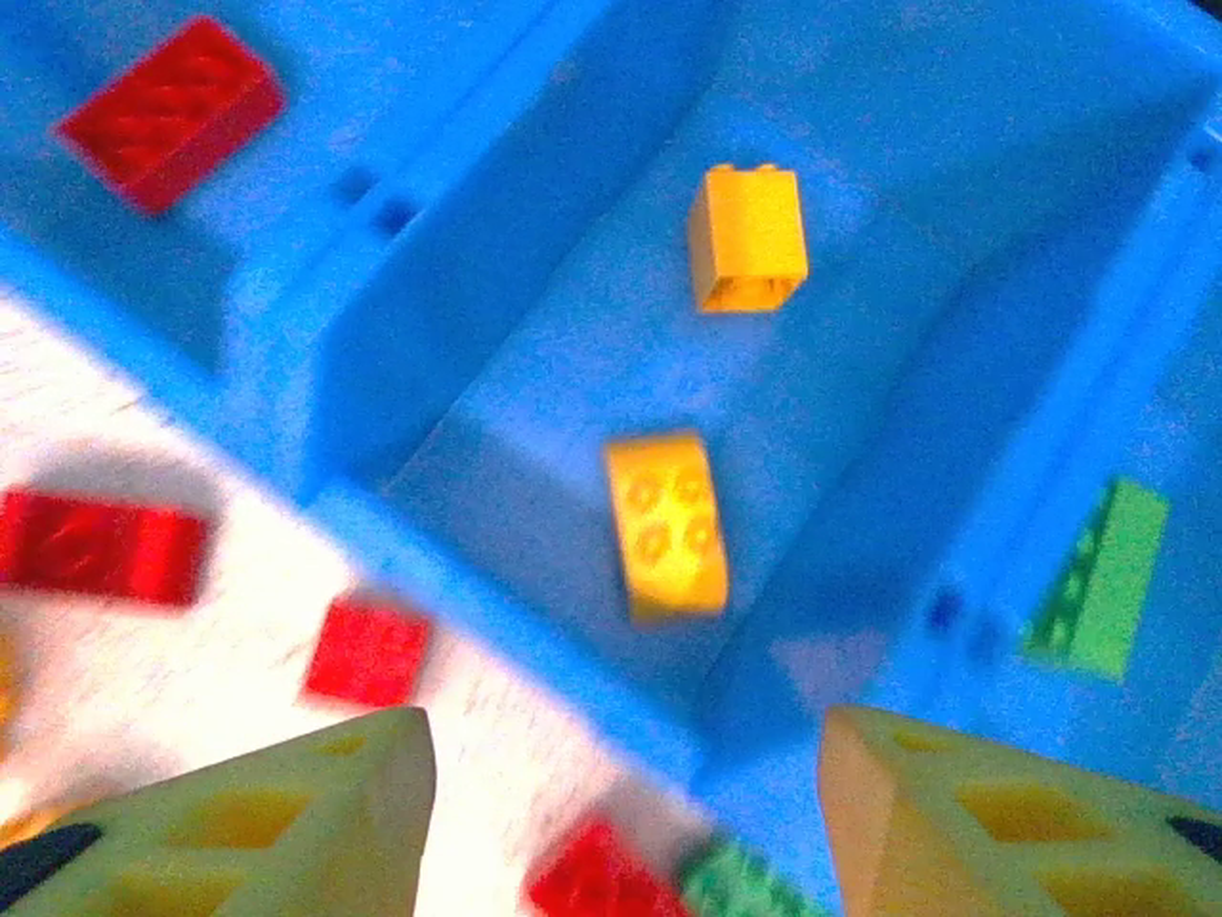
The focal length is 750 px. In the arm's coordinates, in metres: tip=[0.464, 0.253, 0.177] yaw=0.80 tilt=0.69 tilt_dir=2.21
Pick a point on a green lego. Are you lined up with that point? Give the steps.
Green lego: pixel (1093, 579)
Spot straight below the gripper: (571, 685)
Offset right in the image ≈ 0.169 m
Offset up in the image ≈ 0.028 m
Image right, in the arm's axes = (cos(yaw), sin(yaw)) = (cos(0.80), sin(0.80)) = (0.697, 0.717)
Image up, in the arm's axes = (-sin(yaw), cos(yaw)) = (-0.717, 0.697)
Move = offset right · image right + offset up · image up = 0.169 · (0.697, 0.717) + 0.028 · (-0.717, 0.697) = (0.098, 0.141) m
Goal = tip + move = (0.464, 0.253) + (0.098, 0.141) = (0.562, 0.394) m
Length of the move = √(0.098² + 0.141²) = 0.172 m
Lined up (within 0.02 m)? 0.172 ≥ 0.02, so no
